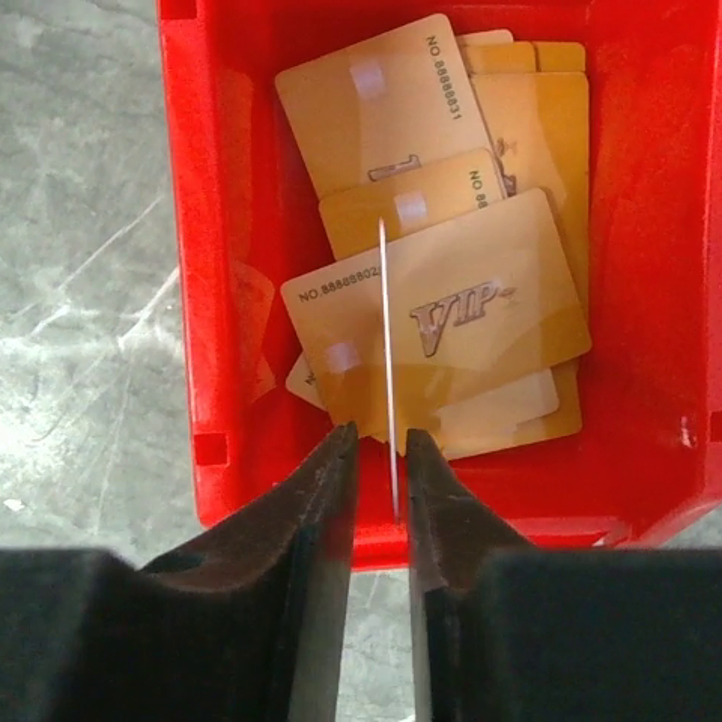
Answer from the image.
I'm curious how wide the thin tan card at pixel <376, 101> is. 3.8 cm
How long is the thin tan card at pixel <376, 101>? 5.4 cm
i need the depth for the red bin 19.3 cm
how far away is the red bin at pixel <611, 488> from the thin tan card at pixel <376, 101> 13.4 cm
